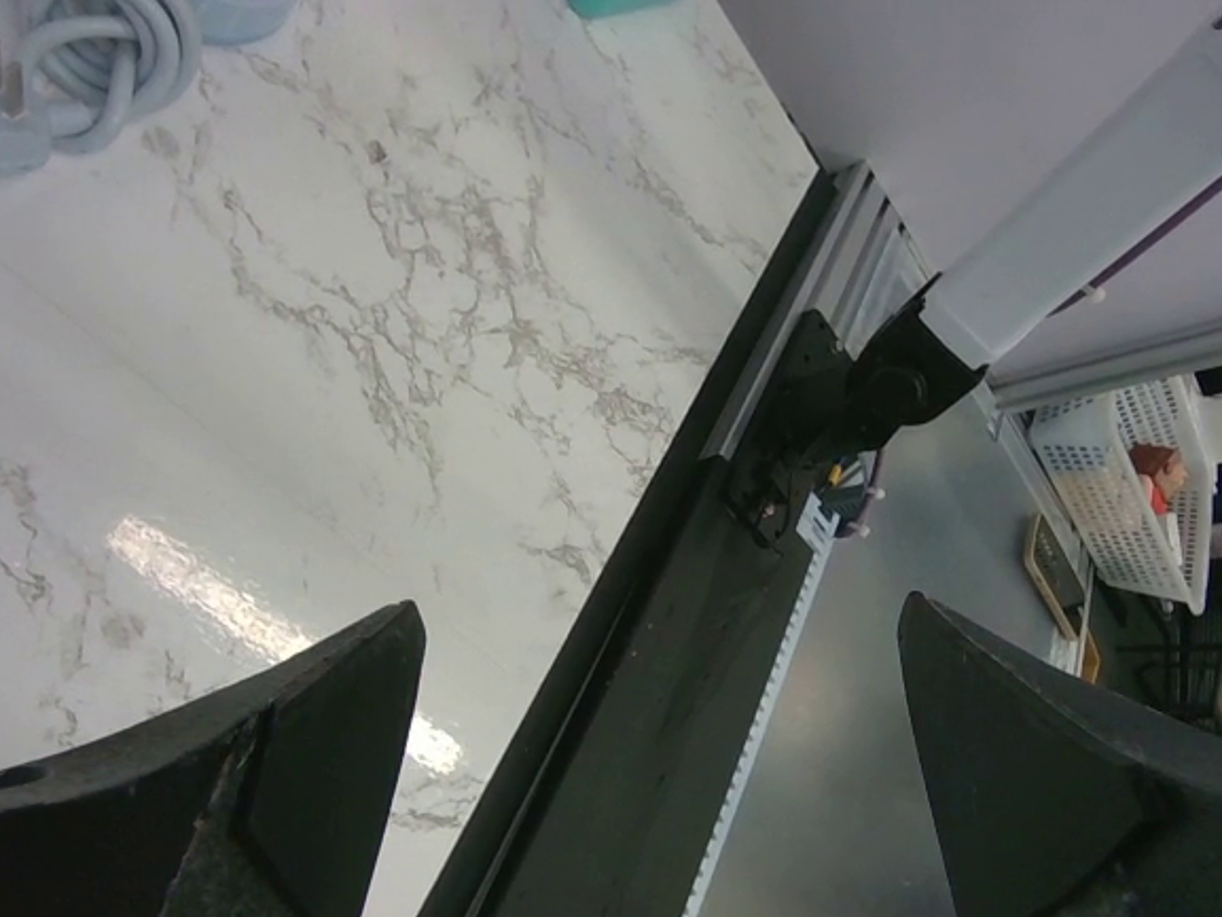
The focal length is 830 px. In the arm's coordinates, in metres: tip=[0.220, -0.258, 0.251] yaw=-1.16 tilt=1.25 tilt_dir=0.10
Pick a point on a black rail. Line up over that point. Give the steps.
Black rail: pixel (613, 805)
Going straight down, the gripper lands at: (244, 675)
Offset right in the picture ≈ 0.191 m
Offset up in the picture ≈ -0.062 m
Picture right, in the arm's axes = (cos(yaw), sin(yaw)) = (cos(-1.16), sin(-1.16)) = (0.399, -0.917)
Picture up, in the arm's axes = (-sin(yaw), cos(yaw)) = (0.917, 0.399)
Move = offset right × picture right + offset up × picture up = 0.191 × (0.399, -0.917) + (-0.062) × (0.917, 0.399) = (0.019, -0.200) m
New position = tip + move = (0.220, -0.258) + (0.019, -0.200) = (0.239, -0.458) m
Length of the move = √(0.019² + (-0.200)²) = 0.201 m
Lined up already (within 0.02 m)? 0.201 ≥ 0.02, so no
